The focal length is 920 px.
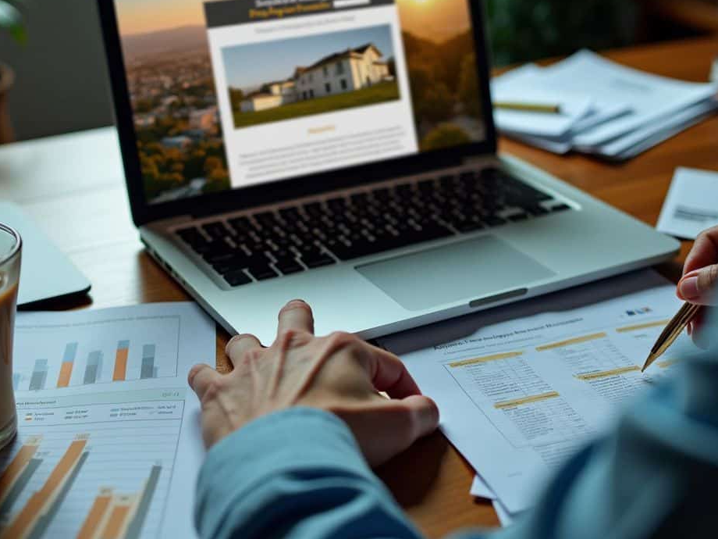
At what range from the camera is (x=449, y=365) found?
2.41 ft

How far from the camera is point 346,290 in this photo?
2.68 ft

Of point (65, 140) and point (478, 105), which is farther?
point (65, 140)

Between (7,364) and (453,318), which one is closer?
(7,364)

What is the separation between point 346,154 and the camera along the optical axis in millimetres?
1008

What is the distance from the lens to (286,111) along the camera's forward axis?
98cm

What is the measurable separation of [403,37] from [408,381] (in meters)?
0.50

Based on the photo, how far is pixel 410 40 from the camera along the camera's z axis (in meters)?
1.04

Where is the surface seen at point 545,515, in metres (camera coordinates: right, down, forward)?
(0.08, 0.10, 0.38)

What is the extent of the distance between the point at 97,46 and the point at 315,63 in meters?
1.73

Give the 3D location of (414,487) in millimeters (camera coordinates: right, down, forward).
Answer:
(37, 144, 605)

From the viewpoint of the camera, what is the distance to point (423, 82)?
1041 millimetres

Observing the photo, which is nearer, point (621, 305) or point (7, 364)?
point (7, 364)

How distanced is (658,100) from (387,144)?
50cm

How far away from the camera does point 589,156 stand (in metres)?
1.18

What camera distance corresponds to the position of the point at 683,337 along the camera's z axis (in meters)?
0.78

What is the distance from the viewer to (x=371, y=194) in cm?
100

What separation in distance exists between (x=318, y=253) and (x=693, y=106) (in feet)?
2.30

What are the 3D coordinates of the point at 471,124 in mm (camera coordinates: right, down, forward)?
(132, -169, 1072)

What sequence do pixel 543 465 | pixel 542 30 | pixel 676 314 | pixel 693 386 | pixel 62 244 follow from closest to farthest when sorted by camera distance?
pixel 693 386 < pixel 543 465 < pixel 676 314 < pixel 62 244 < pixel 542 30

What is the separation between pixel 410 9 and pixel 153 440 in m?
0.60

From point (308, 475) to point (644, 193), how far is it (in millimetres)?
699

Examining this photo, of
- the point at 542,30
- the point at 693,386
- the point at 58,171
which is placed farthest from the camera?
the point at 542,30
